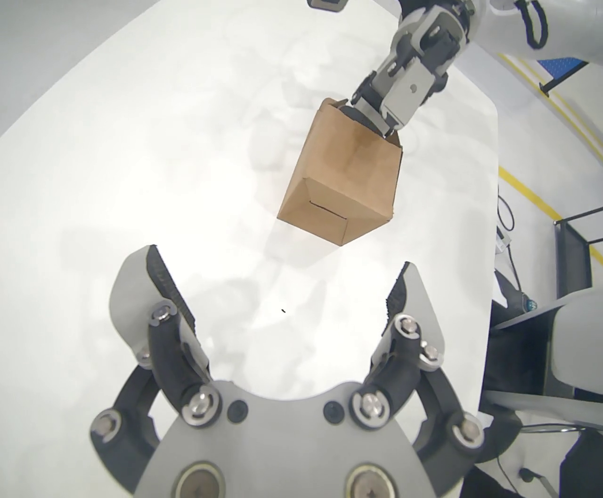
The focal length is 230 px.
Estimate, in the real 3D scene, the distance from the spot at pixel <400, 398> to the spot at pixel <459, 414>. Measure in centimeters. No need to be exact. Somewhere around 2 centimeters.
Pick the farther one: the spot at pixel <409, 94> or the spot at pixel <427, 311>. It would be the spot at pixel <409, 94>.
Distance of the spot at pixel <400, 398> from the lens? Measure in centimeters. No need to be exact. Looks like 6 centimeters.
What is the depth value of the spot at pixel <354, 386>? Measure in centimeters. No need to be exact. About 6 centimeters from the camera.
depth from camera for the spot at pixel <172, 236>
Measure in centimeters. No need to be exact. That's 20 centimeters.
